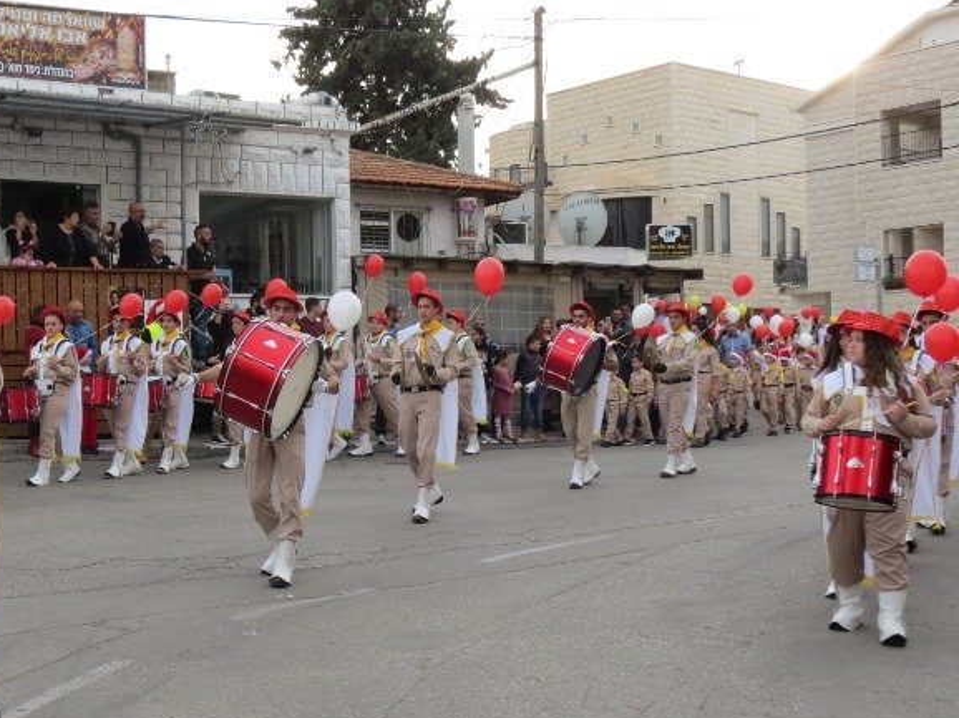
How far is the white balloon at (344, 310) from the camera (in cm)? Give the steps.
Endpoints: (344, 289), (344, 332)
True span ~ 34.5 cm
Span in pixels = 332 - 289 = 43 px
Focal length ~ 1470 px
Distance from the camera = focal length * true span / span in pixels = 1470 * 34.5 / 43 = 1179.4 cm
